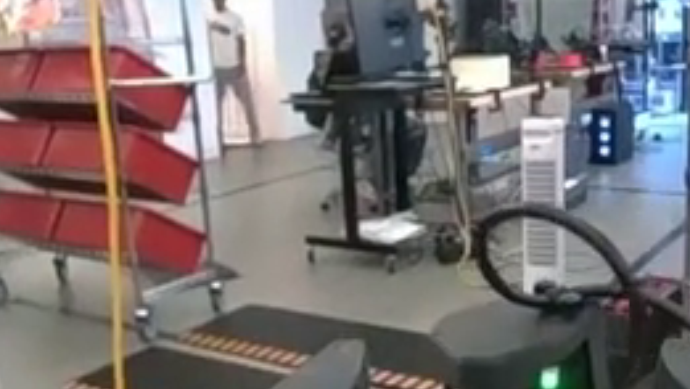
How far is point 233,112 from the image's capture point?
18.829 ft

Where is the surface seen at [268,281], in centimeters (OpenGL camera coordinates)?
(-35.6, -42.3, -419.0)

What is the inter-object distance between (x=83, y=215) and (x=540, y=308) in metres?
3.581

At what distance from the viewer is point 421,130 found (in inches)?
183.32

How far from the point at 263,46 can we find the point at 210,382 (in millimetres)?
3017

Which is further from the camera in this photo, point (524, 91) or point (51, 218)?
point (524, 91)

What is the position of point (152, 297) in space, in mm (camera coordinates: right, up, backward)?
(-817, -447, -3793)

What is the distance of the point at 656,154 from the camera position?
5582 mm

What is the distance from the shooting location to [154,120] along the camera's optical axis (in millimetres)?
3605

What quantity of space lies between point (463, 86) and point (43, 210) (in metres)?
2.147

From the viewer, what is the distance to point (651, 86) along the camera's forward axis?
5.555 metres

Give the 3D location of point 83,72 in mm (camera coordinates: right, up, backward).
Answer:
(-1042, 488, -3622)

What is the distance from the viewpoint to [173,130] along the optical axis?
368.4 centimetres

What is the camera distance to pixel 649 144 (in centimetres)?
560.1

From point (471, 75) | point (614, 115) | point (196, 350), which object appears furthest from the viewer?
point (614, 115)

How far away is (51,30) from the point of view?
3.610 m

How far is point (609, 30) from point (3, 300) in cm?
384.9

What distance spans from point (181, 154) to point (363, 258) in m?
1.188

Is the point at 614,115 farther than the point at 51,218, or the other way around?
the point at 614,115

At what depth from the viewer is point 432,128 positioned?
4646mm

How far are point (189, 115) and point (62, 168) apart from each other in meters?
0.557

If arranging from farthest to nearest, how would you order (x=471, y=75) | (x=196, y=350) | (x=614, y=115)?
(x=614, y=115), (x=471, y=75), (x=196, y=350)

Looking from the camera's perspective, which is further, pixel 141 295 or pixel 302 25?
pixel 302 25
